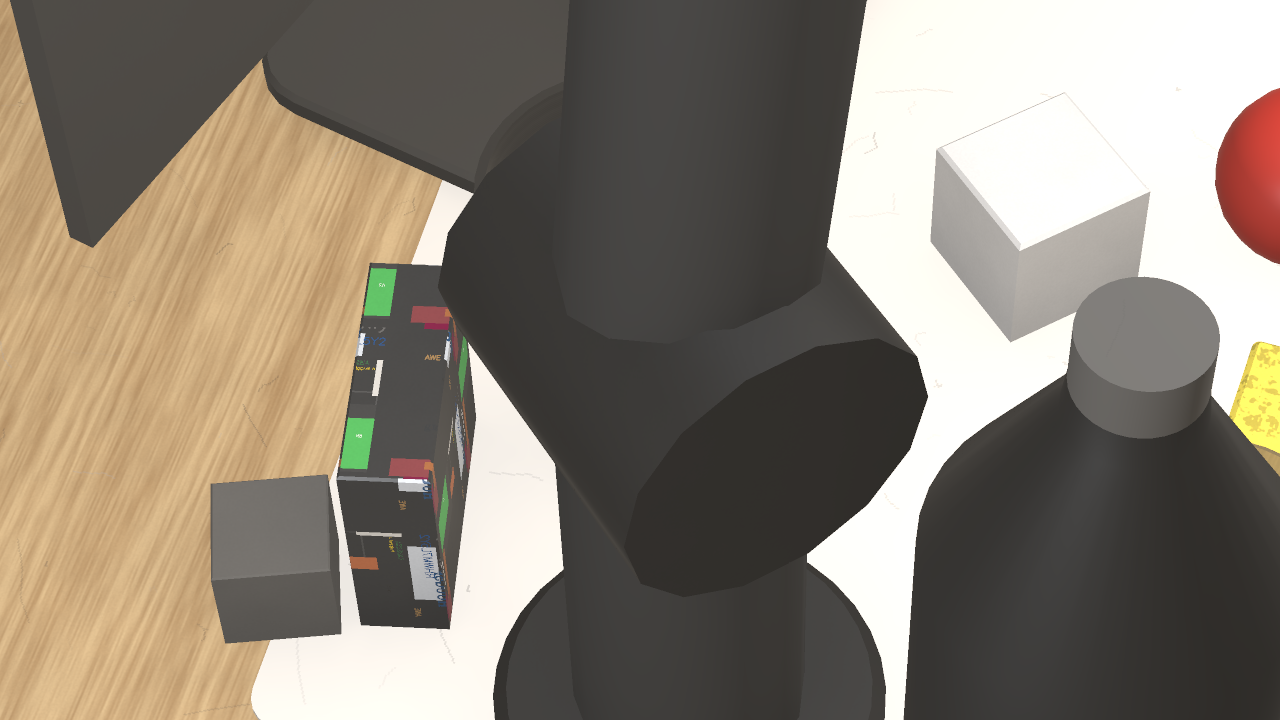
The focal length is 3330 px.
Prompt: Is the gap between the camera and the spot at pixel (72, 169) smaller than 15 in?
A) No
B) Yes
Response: A

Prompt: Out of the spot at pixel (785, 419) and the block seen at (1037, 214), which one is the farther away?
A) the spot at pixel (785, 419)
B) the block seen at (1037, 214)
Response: B

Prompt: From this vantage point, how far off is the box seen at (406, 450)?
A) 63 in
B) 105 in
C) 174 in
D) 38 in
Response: D

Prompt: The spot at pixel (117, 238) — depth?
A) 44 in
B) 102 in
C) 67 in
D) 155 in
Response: A

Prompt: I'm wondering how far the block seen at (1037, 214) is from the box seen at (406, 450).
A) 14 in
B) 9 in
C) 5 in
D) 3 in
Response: B

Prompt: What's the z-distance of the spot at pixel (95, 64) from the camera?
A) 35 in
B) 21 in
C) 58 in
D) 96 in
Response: A

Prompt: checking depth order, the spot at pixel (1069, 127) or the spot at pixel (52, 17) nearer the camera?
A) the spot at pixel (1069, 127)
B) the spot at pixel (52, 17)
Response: B

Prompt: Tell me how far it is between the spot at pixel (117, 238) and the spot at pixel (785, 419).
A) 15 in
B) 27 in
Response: A

